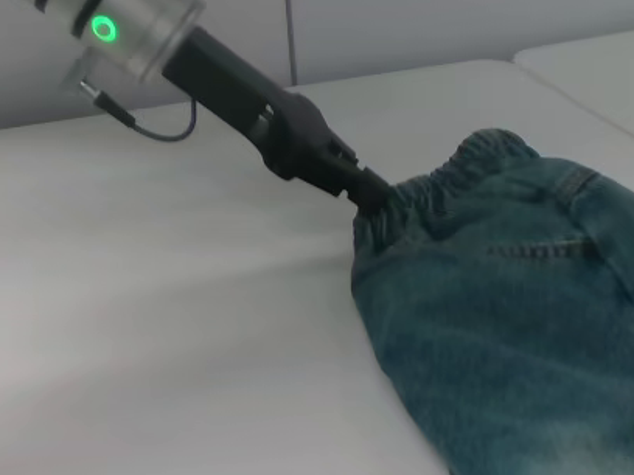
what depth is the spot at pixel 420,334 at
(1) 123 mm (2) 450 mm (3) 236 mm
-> 2
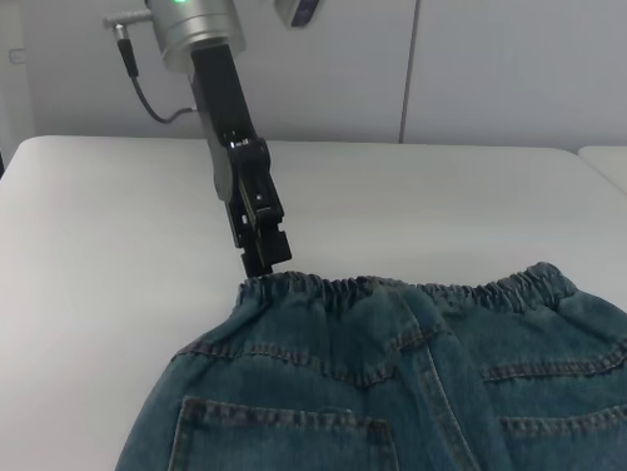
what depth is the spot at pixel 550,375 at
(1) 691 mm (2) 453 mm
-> 2
